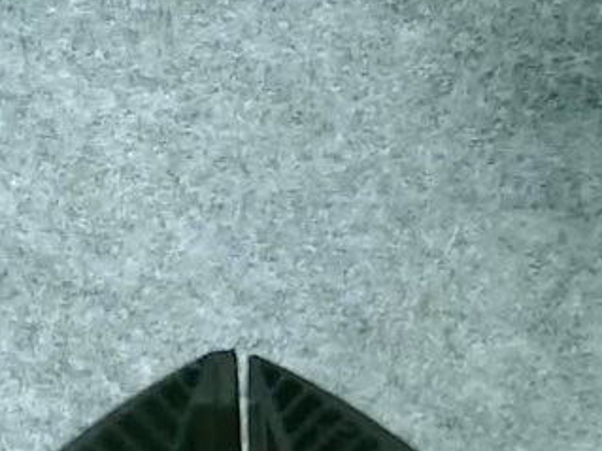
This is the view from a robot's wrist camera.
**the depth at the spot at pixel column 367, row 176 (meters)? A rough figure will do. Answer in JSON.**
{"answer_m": 0.22}

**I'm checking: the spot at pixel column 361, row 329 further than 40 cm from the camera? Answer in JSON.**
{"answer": false}

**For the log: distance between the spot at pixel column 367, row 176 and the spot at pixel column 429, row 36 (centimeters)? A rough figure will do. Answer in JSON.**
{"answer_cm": 4}

